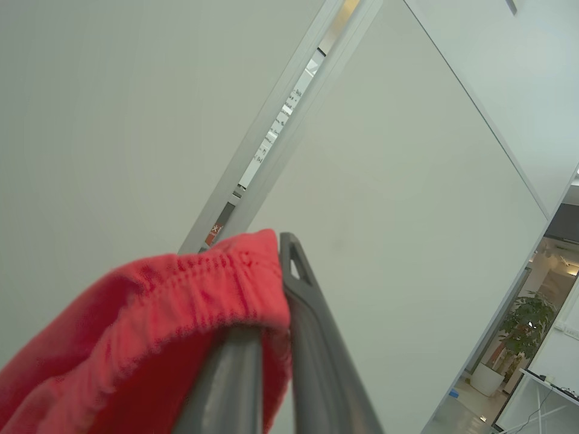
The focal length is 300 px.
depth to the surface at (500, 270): 100.1 centimeters
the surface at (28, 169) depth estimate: 36.2 centimeters
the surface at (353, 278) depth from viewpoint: 68.7 centimeters
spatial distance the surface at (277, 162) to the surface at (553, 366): 321.1 centimeters
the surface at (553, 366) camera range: 247.6 centimeters
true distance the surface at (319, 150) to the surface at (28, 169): 46.3 centimeters
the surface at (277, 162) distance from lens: 53.7 centimeters
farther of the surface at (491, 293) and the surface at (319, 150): The surface at (491, 293)
